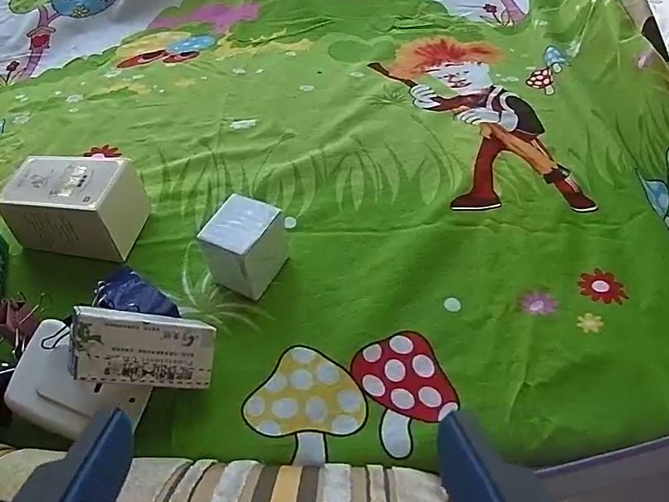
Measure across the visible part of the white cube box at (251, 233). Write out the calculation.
Physical size ≈ 5.7 cm
Opposite edges: (216, 282), (271, 206)
Size in the image = √((271 − 216)² + (282 − 206)²) = 94 px
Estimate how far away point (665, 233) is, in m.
0.29
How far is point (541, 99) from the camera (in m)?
0.42
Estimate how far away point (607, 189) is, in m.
0.34
